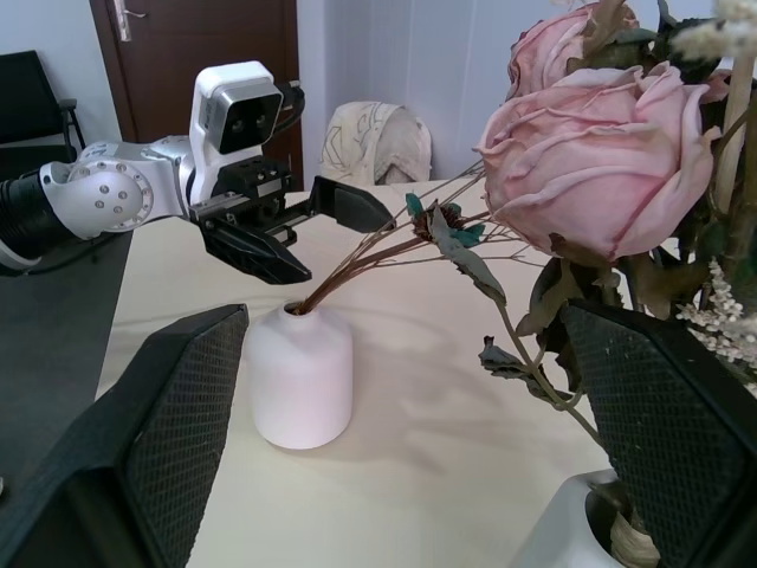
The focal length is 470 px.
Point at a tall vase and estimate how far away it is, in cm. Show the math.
Position in the image: (298, 355)
Edges: (248, 378), (351, 378)
Span in the image = 351 − 248 = 103 px
Real span ≈ 7.2 cm
Depth = focal length × real span ÷ span in the image = 470 × 7.2 ÷ 103 = 32.9 cm
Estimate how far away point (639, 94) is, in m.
0.097
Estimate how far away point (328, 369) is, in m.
0.311
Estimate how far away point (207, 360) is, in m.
0.079
